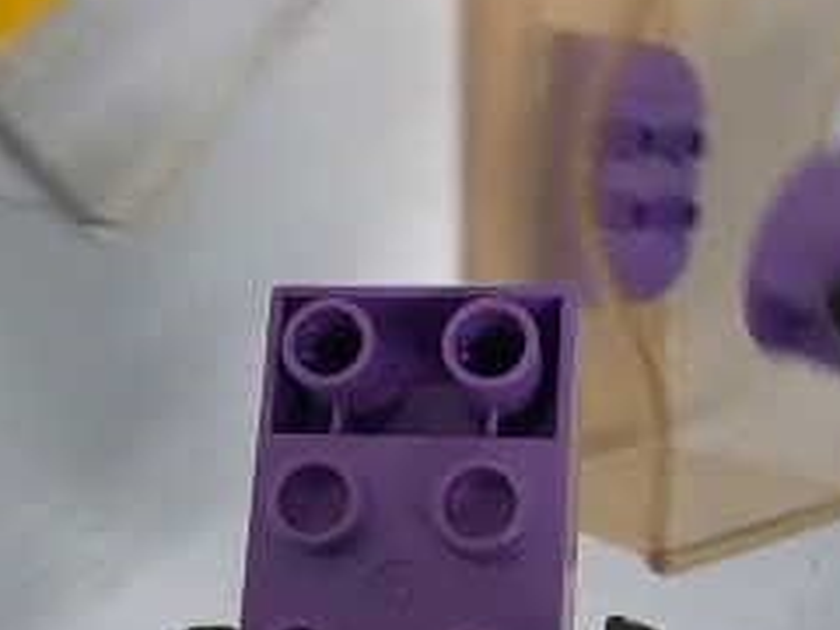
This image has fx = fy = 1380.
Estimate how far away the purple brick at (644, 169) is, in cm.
31.9
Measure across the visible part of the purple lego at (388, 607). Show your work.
Real span ≈ 3.1 cm
Edges: (247, 602), (566, 615)
Apparent span = √((566 − 247)² + (615 − 602)²) = 319 px
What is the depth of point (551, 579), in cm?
13.1
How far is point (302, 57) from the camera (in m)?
0.278
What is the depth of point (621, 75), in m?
0.302
